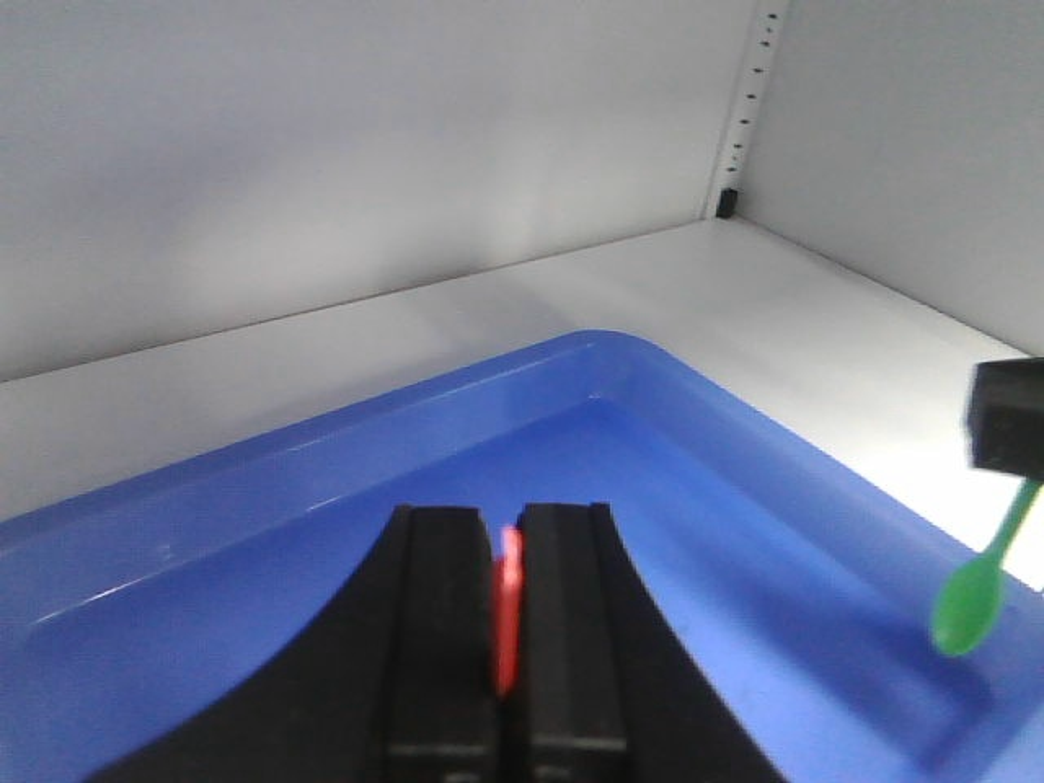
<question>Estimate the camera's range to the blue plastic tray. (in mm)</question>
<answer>329</answer>
